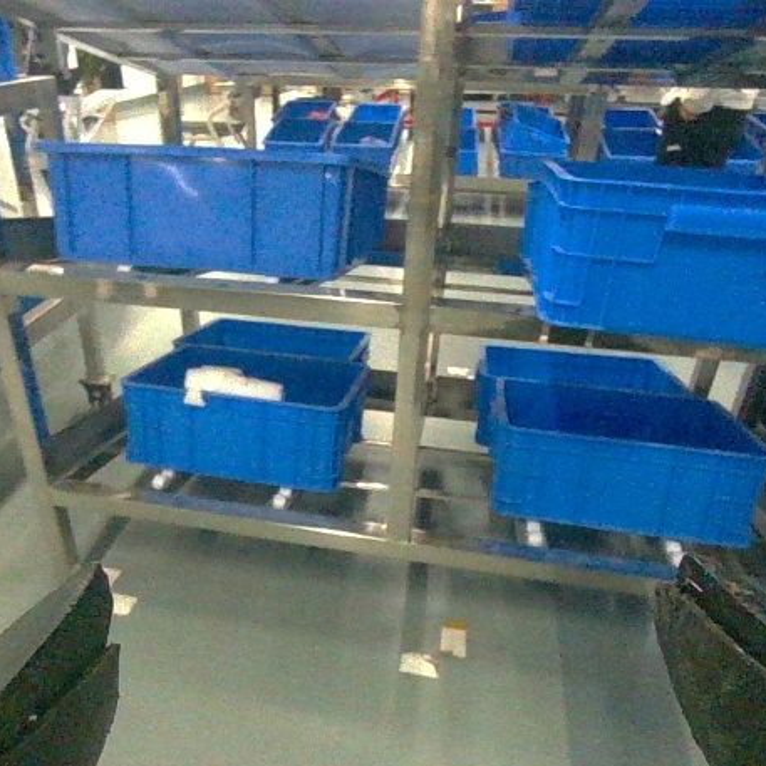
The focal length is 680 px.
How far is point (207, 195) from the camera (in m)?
0.98
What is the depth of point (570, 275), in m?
0.77
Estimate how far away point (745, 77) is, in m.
1.23
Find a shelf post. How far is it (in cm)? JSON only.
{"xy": [436, 99], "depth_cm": 80.0}
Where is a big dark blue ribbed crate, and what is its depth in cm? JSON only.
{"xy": [584, 470], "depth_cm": 113.5}
